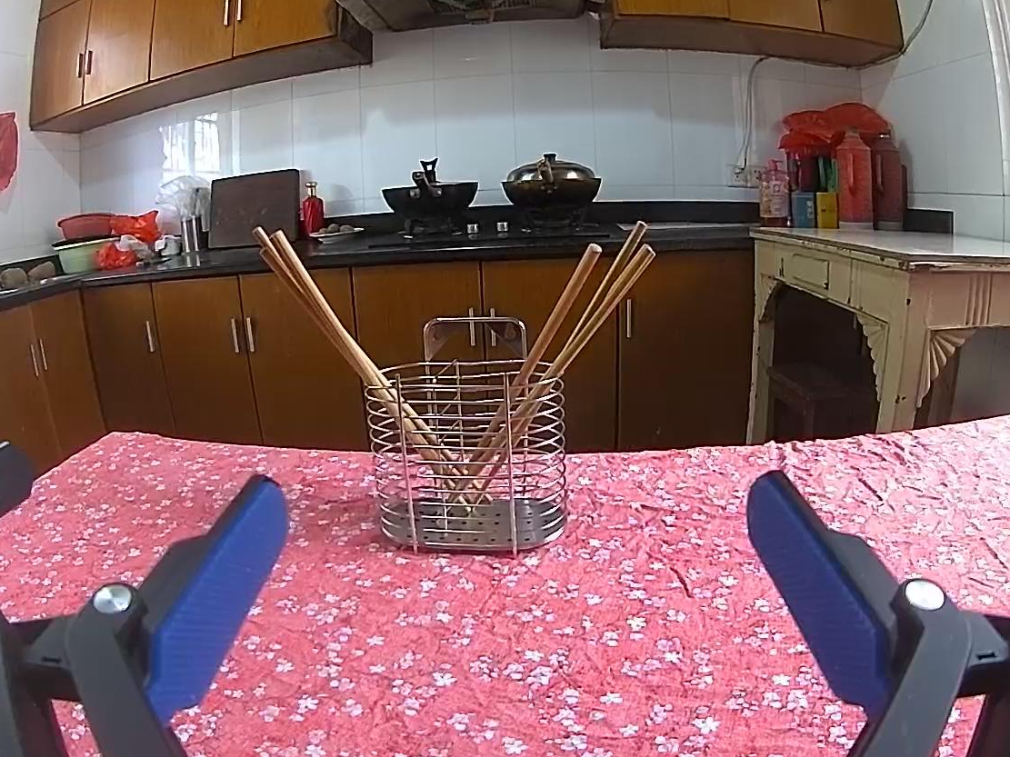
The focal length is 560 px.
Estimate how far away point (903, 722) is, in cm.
4.2
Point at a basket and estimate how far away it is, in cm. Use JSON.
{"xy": [467, 469], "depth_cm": 41.9}
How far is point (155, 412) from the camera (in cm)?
164.5
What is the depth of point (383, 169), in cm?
199.7
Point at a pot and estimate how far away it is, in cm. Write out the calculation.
Position in the image: (554, 182)
Edges: (504, 181), (601, 181)
Apparent size = 601 - 504 = 97 px
Actual size ≈ 30.0 cm
Depth = focal length * actual size / apparent size = 560 * 30.0 / 97 = 173.2 cm
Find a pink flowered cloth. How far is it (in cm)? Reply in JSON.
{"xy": [599, 723], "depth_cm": 22.5}
